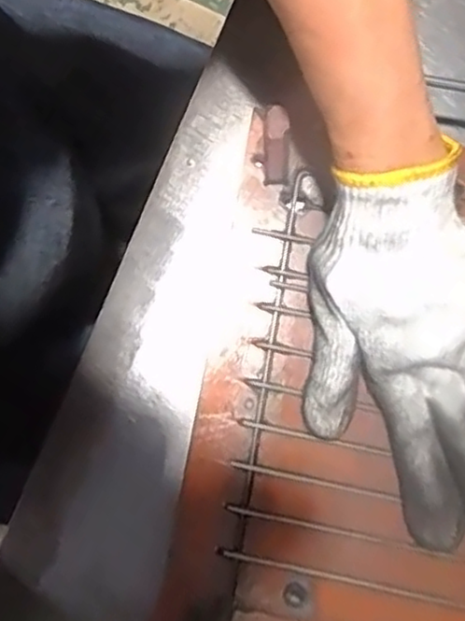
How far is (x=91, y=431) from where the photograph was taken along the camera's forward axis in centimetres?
38.8

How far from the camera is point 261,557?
37.0 cm

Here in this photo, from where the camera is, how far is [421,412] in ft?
1.173

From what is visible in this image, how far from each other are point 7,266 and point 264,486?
20.3cm

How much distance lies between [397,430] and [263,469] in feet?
0.230

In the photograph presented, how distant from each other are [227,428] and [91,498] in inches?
3.18

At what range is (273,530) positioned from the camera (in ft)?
1.221

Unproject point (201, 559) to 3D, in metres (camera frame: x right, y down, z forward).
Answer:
(-0.017, 0.116, 0.371)

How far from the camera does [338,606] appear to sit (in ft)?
1.218

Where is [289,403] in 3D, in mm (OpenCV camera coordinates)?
(29, 44, 375)

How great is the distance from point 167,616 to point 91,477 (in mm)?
74

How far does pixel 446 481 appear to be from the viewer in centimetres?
35.8

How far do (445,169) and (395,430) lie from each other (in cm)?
13.3

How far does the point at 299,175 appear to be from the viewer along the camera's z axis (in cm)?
38.5

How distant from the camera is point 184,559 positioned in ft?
1.220

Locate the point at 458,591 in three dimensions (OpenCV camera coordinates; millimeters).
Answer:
(108, 128, 374)

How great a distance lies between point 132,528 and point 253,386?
94 mm

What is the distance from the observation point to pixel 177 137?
40.0cm
